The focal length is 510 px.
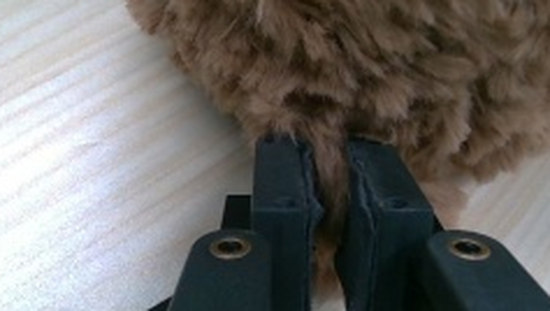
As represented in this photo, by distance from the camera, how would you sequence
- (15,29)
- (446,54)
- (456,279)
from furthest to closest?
(15,29) → (446,54) → (456,279)

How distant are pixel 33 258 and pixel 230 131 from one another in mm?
55

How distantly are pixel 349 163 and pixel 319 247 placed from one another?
0.018 metres

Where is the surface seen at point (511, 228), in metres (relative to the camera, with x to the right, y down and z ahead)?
(0.063, 0.019, 0.134)

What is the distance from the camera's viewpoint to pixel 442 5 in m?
0.080

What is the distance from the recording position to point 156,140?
13.2 cm

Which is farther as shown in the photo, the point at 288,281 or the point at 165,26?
the point at 165,26

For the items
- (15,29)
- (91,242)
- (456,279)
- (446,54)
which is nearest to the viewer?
(456,279)

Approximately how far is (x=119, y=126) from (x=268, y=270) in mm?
81

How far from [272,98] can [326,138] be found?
0.041 feet

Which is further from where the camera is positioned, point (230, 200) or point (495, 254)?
point (230, 200)

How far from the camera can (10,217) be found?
114mm

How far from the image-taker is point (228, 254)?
0.227 ft

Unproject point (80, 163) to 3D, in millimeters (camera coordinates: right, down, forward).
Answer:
(-48, 2, 125)

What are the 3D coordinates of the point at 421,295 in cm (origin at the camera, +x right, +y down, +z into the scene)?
(2.1, 2.1, 7.4)

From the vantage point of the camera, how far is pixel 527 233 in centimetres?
13.4

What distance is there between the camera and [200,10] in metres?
0.096

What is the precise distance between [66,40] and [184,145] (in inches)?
1.99

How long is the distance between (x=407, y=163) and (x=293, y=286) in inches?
1.43

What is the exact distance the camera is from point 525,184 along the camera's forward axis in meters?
0.143

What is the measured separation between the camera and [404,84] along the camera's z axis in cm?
8.9

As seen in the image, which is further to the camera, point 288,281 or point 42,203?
point 42,203

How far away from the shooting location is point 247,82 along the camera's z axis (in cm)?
9.6
